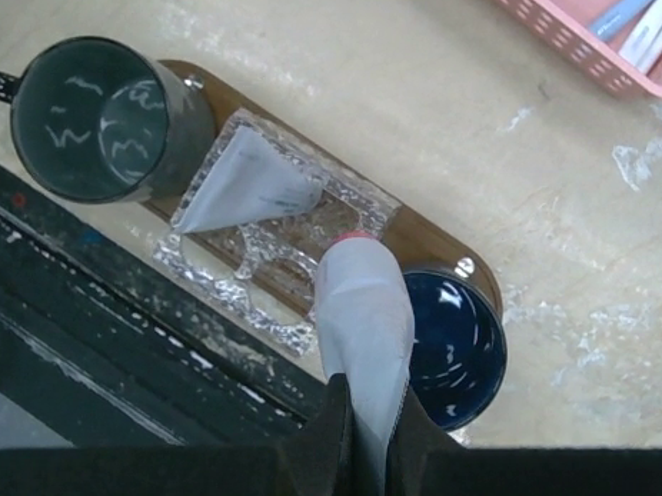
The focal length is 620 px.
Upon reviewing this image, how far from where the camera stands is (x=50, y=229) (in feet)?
1.57

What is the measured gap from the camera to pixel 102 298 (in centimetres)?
47.1

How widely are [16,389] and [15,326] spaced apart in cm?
4.7

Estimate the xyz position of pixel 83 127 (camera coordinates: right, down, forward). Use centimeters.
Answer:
(-15.5, -7.6, 40.2)

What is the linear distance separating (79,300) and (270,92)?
0.21 m

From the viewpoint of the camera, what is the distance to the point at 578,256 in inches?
16.26

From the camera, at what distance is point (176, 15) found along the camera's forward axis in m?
0.45

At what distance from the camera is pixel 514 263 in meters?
0.42

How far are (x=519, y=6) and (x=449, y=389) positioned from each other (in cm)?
23.4

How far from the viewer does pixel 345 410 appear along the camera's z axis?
111 millimetres

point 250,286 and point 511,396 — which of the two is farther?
point 511,396

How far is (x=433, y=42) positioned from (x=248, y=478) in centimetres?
41.2

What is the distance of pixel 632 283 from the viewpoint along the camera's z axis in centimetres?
40.8

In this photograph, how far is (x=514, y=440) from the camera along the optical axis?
1.418 feet

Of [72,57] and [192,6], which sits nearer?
[72,57]

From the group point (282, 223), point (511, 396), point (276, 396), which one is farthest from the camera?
point (276, 396)

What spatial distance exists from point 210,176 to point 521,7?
23.3 cm

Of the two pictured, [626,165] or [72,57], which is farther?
[626,165]

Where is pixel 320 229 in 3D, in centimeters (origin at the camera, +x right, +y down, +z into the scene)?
(-0.4, -1.0, 33.2)

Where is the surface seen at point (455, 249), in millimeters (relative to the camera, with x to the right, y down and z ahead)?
(82, 1, 401)

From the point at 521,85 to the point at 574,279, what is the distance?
138mm

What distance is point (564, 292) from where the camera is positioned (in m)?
0.42

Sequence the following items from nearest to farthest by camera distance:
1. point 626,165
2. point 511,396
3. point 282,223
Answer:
1. point 282,223
2. point 626,165
3. point 511,396
